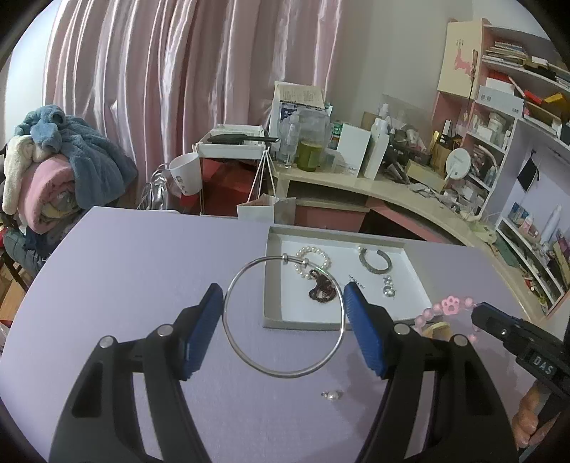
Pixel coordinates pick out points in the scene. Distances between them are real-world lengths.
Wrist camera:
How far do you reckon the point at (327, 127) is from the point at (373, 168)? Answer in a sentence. The direct distance between the point at (327, 127) and the point at (373, 168) works out to 250 mm.
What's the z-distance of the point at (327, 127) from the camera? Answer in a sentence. The range from the camera to the point at (327, 127) is 719 mm.
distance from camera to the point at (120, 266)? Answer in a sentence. The scene depth at the point at (120, 266) is 287 mm.
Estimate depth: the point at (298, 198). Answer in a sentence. The photo places the point at (298, 198) at a depth of 765 mm.
